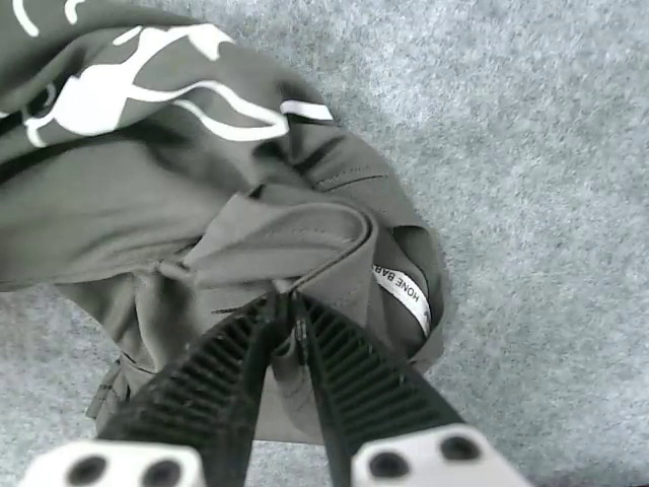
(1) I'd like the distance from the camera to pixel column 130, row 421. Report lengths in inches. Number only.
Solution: 3
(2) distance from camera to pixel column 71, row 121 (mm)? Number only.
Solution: 163
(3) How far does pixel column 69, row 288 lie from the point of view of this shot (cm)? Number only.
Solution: 20
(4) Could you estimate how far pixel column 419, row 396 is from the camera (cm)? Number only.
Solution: 9
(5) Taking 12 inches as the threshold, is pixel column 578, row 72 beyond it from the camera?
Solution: no
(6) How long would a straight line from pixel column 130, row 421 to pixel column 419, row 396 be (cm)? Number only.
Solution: 5
